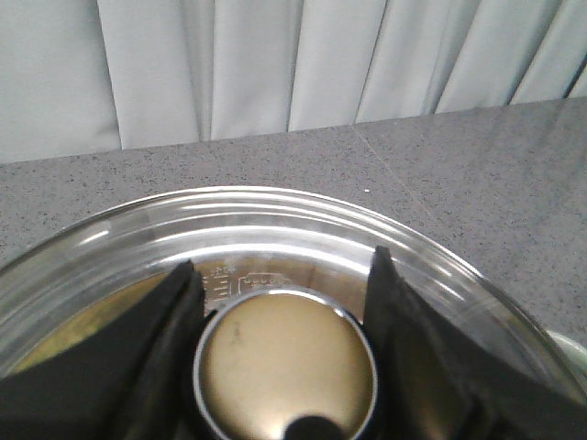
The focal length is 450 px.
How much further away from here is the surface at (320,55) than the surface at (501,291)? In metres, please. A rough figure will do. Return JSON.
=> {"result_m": 0.30}
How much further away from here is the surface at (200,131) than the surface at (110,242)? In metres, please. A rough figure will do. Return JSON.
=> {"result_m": 0.32}
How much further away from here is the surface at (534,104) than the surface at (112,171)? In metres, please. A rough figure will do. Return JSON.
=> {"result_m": 0.25}
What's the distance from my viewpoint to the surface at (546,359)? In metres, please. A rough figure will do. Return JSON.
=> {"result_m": 0.17}
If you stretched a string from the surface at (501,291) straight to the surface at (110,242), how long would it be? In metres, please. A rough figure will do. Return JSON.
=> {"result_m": 0.16}
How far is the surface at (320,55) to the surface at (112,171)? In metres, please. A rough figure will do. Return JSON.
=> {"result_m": 0.25}
